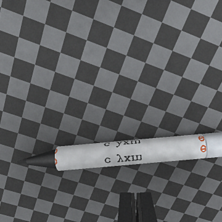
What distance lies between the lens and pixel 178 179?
19.4 centimetres

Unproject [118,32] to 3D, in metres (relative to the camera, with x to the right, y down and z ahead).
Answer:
(0.005, -0.048, 0.154)

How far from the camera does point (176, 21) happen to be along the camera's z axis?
150 millimetres

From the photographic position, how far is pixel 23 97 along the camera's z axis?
0.570 ft

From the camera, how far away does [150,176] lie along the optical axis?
0.636 ft

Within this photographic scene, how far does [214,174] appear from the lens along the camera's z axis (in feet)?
0.626

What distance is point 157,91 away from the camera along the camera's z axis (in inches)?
6.59

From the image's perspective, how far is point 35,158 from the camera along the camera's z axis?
179 millimetres

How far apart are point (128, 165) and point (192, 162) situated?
4.9 cm

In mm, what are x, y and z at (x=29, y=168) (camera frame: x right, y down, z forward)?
(-62, 44, 195)

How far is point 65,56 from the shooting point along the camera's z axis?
16.2cm

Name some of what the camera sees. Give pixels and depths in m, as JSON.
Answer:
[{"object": "marker", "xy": [131, 152], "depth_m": 0.168}]

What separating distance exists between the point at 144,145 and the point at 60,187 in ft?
0.258
